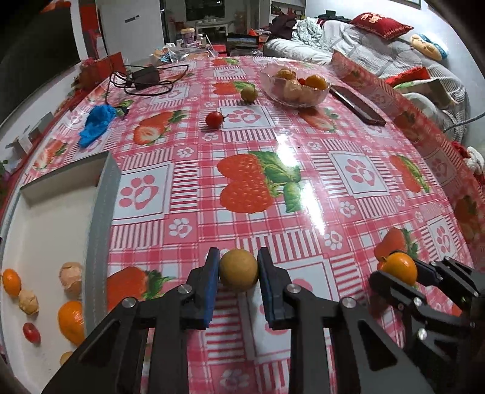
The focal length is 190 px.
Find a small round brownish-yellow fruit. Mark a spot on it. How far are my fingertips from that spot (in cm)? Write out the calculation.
Where the fingertips would meet: at (237, 255), depth ≈ 13.1 cm
Small round brownish-yellow fruit: at (239, 270), depth ≈ 10.2 cm
Forward = object depth − fingertip depth = 10.2 − 13.1 = -2.9 cm
Right of the fingertips ≈ 0.1 cm
Down from the fingertips ≈ 0.1 cm
Total distance = √(forward² + right² + down²) = √((-2.9)² + 0.1² + 0.1²) = 2.9 cm
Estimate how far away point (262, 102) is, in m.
0.27
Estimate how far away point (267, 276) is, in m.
0.09
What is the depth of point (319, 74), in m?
0.41
